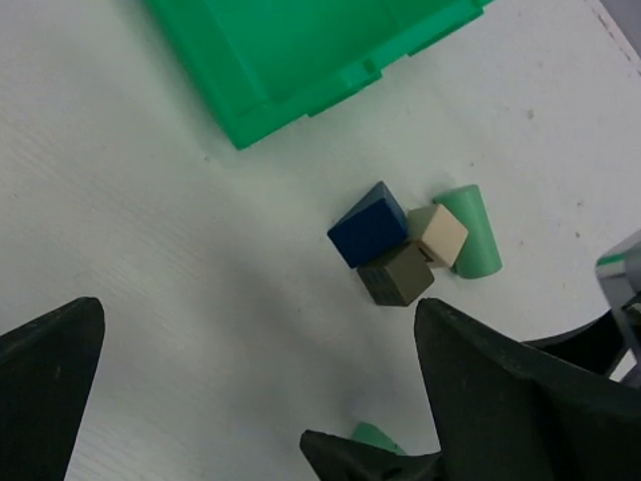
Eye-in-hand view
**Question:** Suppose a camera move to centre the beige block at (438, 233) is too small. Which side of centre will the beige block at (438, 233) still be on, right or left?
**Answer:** Right

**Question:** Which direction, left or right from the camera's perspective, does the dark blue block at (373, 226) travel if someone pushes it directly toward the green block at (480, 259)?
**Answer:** Right

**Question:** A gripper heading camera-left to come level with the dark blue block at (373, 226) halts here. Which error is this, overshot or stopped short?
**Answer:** Overshot

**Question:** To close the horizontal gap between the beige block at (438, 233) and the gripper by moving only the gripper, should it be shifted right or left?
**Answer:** Right

